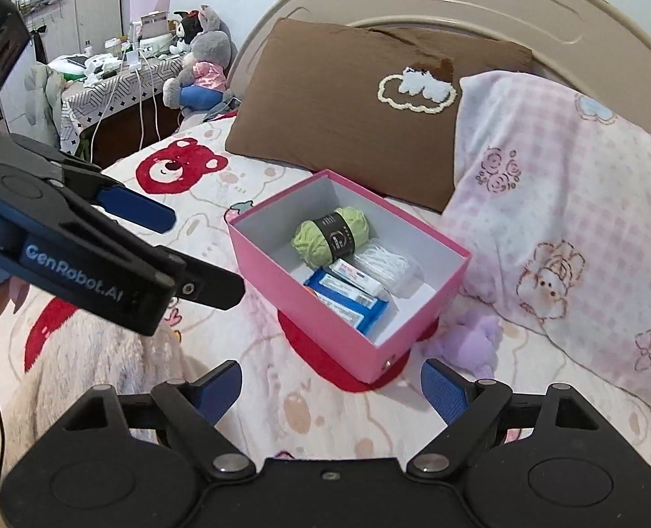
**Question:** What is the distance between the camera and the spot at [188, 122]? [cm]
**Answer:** The camera is 108.6 cm from the spot at [188, 122].

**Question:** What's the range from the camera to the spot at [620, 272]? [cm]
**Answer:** Depth: 34.7 cm.

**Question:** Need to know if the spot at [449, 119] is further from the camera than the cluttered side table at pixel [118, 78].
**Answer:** no

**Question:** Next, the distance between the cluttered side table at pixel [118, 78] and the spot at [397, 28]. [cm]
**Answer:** That's roughly 101.4 cm.

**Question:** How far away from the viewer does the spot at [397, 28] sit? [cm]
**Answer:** Around 55.0 cm.

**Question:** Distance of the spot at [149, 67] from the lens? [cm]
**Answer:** Approximately 101.6 cm.

